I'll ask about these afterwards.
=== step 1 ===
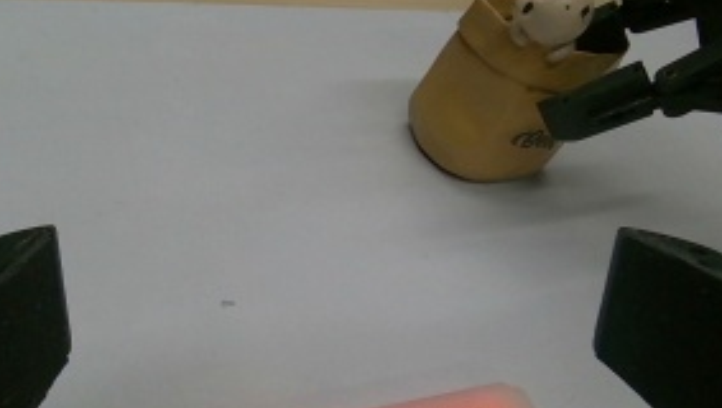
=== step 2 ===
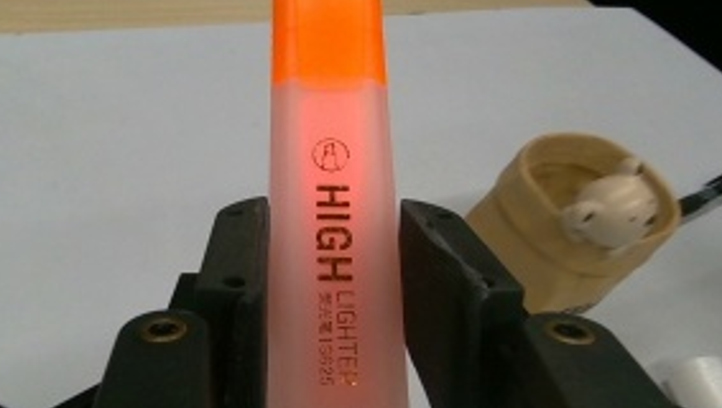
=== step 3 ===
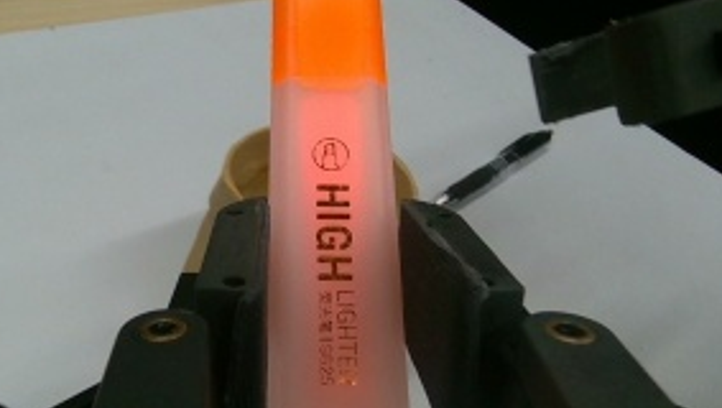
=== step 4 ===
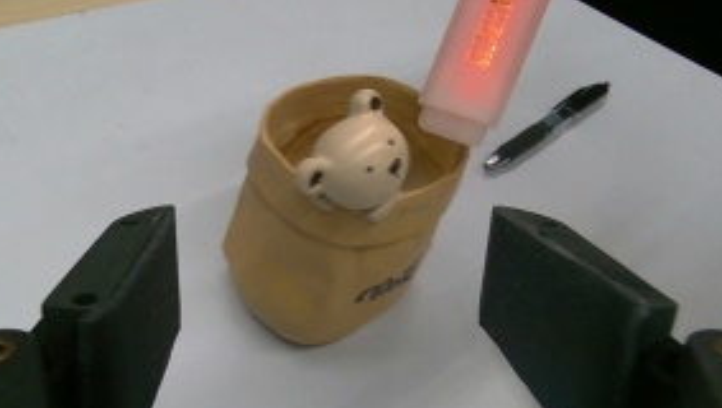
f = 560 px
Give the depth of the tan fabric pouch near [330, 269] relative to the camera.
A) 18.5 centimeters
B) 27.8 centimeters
A
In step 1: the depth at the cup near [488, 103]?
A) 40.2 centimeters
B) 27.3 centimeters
B
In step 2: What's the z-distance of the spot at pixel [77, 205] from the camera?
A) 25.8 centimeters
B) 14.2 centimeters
A
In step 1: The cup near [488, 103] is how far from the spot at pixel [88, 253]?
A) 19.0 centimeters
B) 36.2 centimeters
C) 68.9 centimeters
A
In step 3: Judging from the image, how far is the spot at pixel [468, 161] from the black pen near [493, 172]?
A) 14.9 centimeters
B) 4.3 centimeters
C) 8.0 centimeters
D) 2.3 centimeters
D
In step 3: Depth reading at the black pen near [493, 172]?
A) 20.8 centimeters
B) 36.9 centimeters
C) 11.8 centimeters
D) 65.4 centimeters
B
